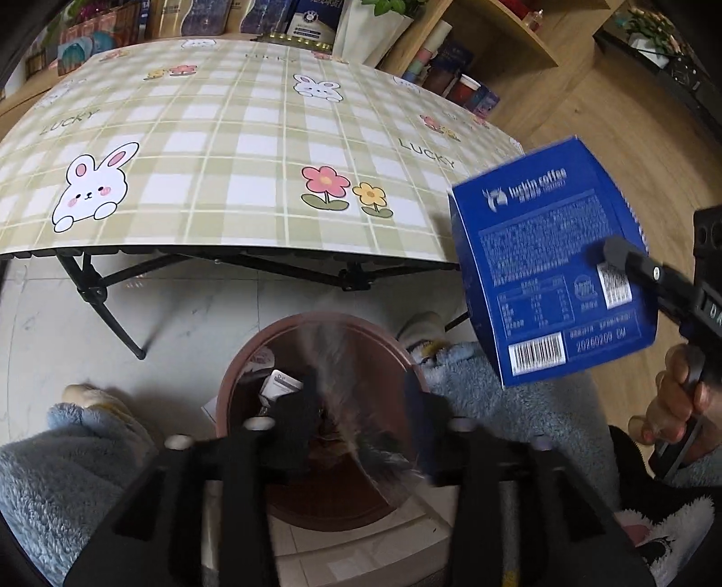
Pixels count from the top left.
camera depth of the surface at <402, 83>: 48.6 cm
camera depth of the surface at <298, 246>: 17.4 cm
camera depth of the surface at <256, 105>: 23.4 cm
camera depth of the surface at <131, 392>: 43.6 cm
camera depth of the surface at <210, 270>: 64.5 cm
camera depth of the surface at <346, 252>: 18.9 cm
